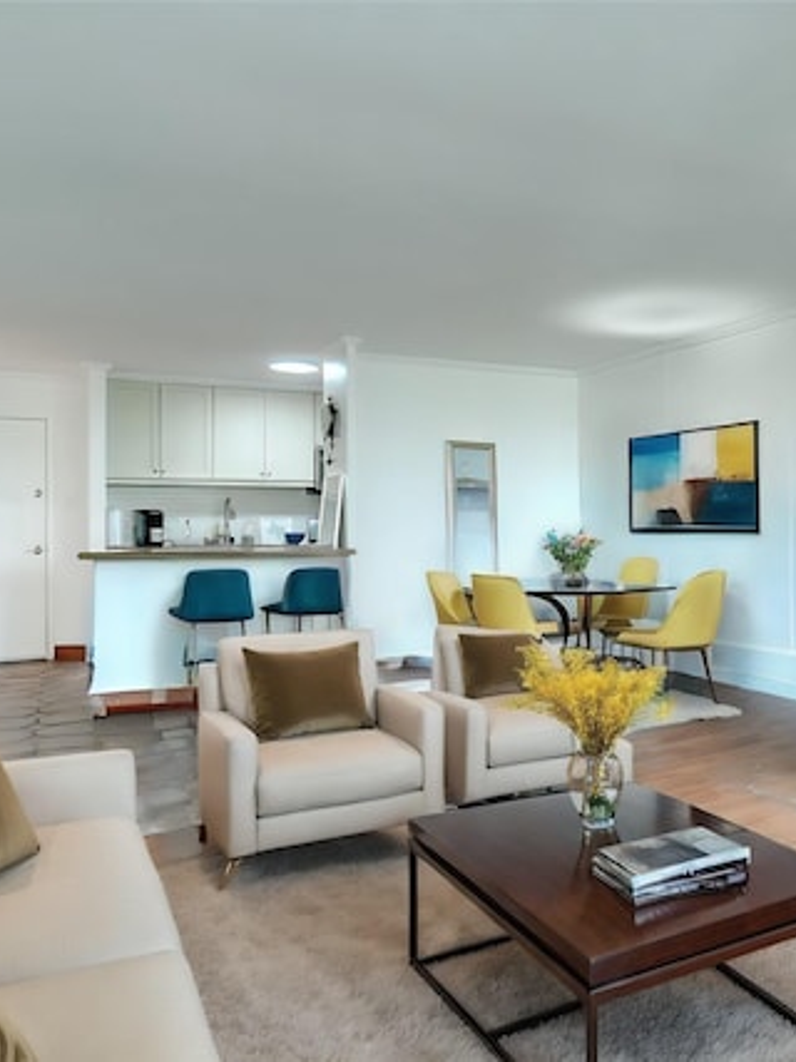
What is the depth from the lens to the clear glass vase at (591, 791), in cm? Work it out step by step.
Opposite edges: (595, 755), (595, 830)
True span across the view ≈ 20.3 cm
Span in the image = 830 - 755 = 75 px
Focal length ≈ 860 px
Distance from the camera = focal length * true span / span in the image = 860 * 20.3 / 75 = 232.8 cm
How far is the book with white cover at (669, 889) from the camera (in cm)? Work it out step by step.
Opposite edges: (594, 876), (748, 877)
True span across the view ≈ 35.0 cm
Span in the image = sqrt((748 - 594)^2 + (877 - 876)^2) = 154 px
Distance from the camera = focal length * true span / span in the image = 860 * 35.0 / 154 = 195.5 cm
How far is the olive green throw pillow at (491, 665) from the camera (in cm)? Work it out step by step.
Opposite edges: (457, 640), (534, 640)
True span across the view ≈ 34.9 cm
Span in the image = 534 - 457 = 77 px
Distance from the camera = focal length * true span / span in the image = 860 * 34.9 / 77 = 389.8 cm
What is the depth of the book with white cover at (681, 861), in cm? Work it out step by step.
Opposite edges: (592, 861), (750, 851)
True span across the view ≈ 36.8 cm
Span in the image = sqrt((750 - 592)^2 + (861 - 851)^2) = 158 px
Distance from the camera = focal length * true span / span in the image = 860 * 36.8 / 158 = 200.3 cm
